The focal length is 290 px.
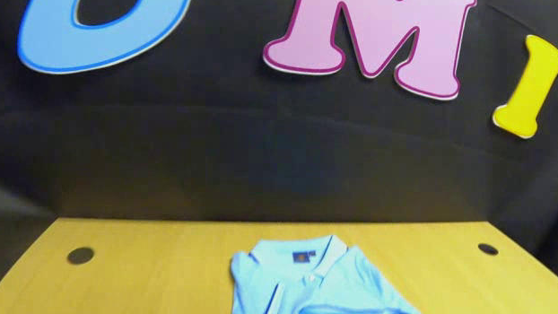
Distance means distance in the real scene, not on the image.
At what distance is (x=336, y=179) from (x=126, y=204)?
400 mm

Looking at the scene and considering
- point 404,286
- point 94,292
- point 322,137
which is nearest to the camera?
point 94,292

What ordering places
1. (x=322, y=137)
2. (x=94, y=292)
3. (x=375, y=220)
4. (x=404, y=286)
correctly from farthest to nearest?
(x=375, y=220), (x=322, y=137), (x=404, y=286), (x=94, y=292)

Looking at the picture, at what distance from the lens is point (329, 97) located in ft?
1.42

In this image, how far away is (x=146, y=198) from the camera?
0.49 metres

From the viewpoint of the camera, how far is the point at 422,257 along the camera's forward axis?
17.64 inches

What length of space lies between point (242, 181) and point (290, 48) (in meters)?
0.26

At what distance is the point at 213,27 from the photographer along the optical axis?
0.36 meters

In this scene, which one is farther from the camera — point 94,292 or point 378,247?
point 378,247

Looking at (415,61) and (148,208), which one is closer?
(415,61)

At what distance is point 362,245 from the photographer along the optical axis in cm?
48.3

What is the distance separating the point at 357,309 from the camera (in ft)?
0.92

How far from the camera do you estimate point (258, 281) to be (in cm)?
35.9

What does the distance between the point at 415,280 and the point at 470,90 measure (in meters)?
0.41

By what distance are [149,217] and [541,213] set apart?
1.03 meters

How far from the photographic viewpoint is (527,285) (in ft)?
1.13

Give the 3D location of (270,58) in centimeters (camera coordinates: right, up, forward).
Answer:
(-1.4, 16.1, 39.2)

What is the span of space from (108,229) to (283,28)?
19.57 inches

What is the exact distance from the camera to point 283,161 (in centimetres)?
48.3

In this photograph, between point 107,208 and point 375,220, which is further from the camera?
point 375,220

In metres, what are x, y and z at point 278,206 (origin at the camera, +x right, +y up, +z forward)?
(-0.001, -0.105, 0.531)

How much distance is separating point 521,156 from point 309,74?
1.838 feet

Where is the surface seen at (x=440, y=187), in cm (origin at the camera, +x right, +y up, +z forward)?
(34.3, -6.0, 54.4)
